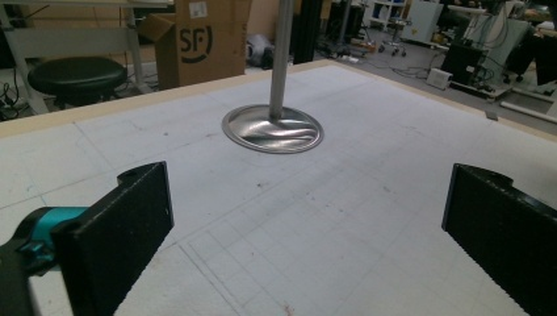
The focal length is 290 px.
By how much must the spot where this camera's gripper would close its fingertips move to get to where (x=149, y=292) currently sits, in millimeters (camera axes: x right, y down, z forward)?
(-101, 87, 85)

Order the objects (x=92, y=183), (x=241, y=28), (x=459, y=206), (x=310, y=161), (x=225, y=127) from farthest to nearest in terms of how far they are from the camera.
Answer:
(x=241, y=28) → (x=225, y=127) → (x=310, y=161) → (x=92, y=183) → (x=459, y=206)

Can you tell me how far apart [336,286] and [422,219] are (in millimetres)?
134

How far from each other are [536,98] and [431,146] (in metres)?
3.846

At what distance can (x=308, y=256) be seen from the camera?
241 millimetres

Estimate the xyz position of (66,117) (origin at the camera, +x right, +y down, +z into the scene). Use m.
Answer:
(-0.289, -0.055, 0.385)

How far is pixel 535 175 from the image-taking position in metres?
0.405

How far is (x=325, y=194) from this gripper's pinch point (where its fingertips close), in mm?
207

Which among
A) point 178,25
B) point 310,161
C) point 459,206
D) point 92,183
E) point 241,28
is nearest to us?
point 459,206

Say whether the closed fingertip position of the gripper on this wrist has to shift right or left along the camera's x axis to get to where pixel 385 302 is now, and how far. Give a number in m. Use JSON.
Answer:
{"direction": "right", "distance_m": 0.071}

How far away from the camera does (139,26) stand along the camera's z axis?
1717 millimetres

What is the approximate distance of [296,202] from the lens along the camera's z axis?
0.974ft

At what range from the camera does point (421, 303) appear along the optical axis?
216mm

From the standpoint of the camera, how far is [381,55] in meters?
3.781

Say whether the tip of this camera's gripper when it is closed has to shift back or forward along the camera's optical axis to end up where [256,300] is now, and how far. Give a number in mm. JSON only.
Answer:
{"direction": "forward", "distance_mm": 89}

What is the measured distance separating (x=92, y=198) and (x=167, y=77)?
5.569ft

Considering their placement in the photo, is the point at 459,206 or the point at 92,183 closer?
the point at 459,206

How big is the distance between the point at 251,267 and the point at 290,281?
3.3cm

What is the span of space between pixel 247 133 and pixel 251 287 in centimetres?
22.8

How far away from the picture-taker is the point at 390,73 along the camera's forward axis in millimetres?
3184

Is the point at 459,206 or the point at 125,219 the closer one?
the point at 125,219

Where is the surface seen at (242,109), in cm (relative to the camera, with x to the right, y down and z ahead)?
(-5.8, -7.7, 45.7)

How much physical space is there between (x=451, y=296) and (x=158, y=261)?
232 mm

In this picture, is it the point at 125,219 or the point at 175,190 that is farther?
the point at 175,190

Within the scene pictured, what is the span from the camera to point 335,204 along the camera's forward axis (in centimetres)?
30.0

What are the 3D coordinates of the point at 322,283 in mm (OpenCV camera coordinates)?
(34, 97, 221)

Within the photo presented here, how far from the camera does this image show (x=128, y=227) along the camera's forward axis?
0.066 meters
